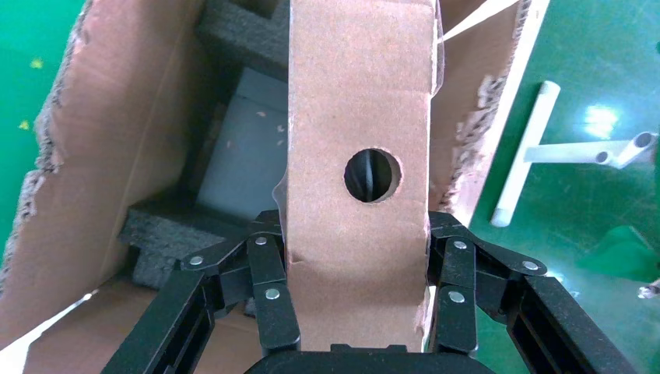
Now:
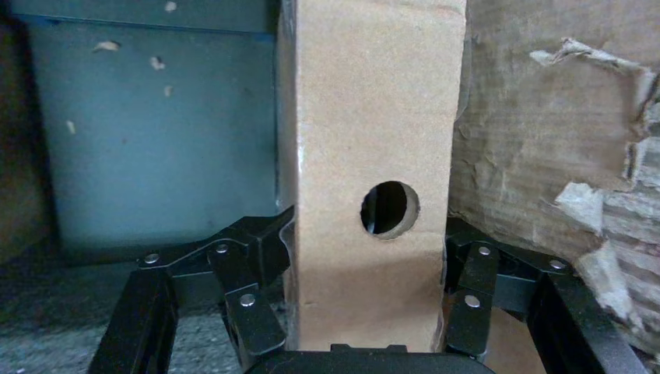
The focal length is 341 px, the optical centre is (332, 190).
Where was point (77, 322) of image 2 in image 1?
[211, 232]
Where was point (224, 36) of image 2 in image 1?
hidden
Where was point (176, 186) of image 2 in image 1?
[263, 190]
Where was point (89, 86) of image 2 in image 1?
[246, 129]
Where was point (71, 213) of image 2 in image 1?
[208, 185]
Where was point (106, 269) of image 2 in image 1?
[215, 219]
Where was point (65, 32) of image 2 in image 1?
[247, 103]
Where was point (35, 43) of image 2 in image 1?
[233, 103]
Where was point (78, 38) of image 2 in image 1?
[251, 107]
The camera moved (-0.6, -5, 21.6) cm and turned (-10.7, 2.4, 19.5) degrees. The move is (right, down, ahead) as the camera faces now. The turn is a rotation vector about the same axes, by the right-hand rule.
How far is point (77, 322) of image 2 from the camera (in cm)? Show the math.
Match in image 1: (211, 232)
Lens distortion: small
Without the rotation = (211, 232) rotated by (10.7, -2.4, -19.5) degrees = (207, 210)
Parallax in x = 207 − 77 = 130 px
Pixels from centre = 207 − 332 = -125 px
Depth = (focal length × move right − pixels from centre × move ahead) / parallax = (341 × (-0.6) − (-125) × 21.6) / 130 = (-204.6 − (-2700)) / 130 = 2495.4 / 130 = 19.2 cm
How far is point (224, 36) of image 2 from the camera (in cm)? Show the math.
Match in image 1: hidden, so can't triangulate
Depth ≈ 25.1 cm
